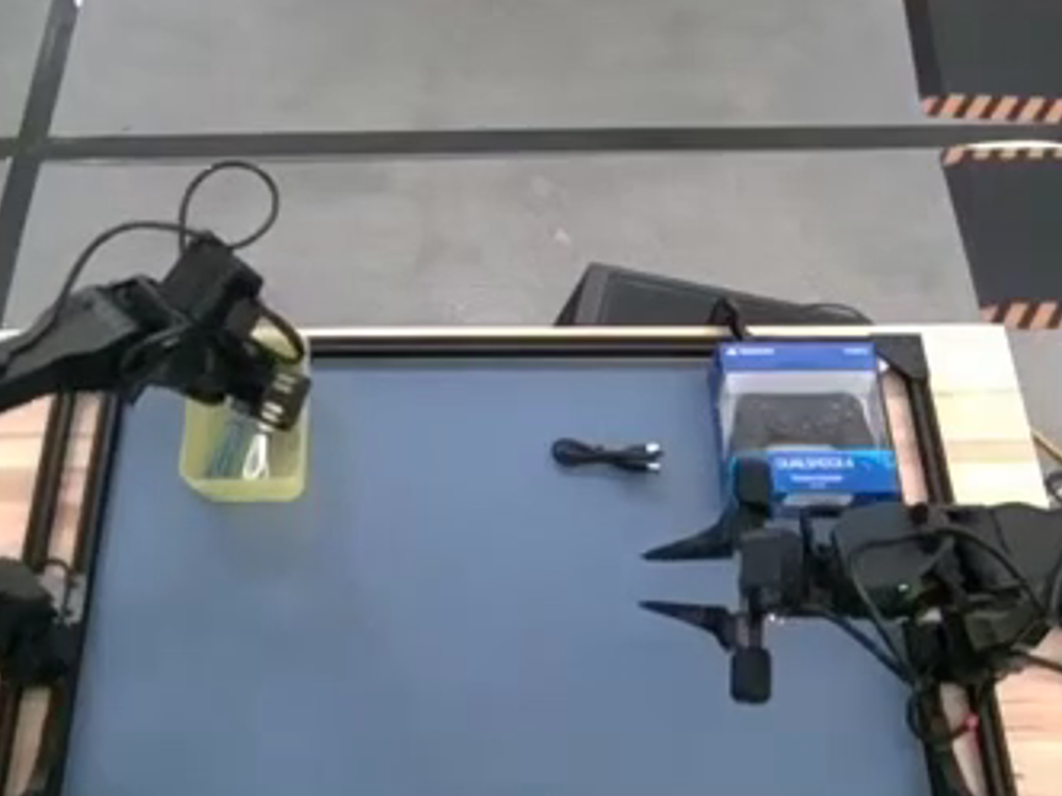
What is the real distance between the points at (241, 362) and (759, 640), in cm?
52.9
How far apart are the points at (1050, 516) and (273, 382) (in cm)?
64.5
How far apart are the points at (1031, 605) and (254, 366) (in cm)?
73.0
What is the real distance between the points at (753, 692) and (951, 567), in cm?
16.3
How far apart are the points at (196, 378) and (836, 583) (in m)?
0.55
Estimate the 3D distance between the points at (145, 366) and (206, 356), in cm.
9.0
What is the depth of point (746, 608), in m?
0.78
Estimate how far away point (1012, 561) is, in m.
0.72
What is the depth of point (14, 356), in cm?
74.5
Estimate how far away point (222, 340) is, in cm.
91.0
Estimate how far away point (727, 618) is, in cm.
75.6
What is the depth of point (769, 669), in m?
0.74
